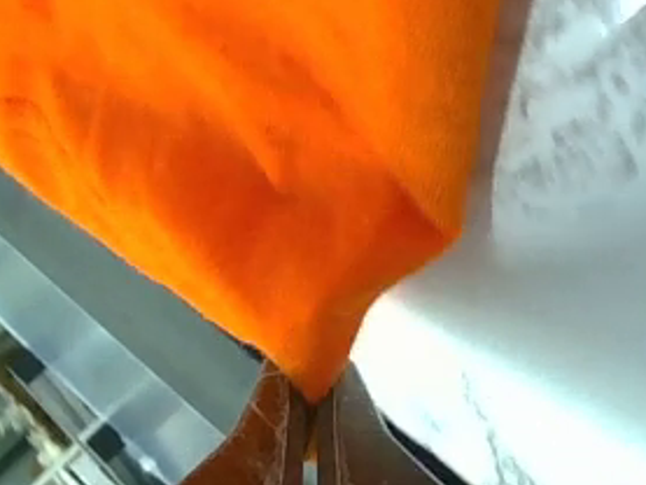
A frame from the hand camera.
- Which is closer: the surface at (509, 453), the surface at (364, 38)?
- The surface at (364, 38)
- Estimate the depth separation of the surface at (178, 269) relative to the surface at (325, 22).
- 5.1 centimetres
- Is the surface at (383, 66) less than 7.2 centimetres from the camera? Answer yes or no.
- No
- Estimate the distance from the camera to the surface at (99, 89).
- 15.3 centimetres
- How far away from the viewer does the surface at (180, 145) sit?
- 14.3 centimetres
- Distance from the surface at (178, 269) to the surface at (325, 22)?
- 6.4 centimetres
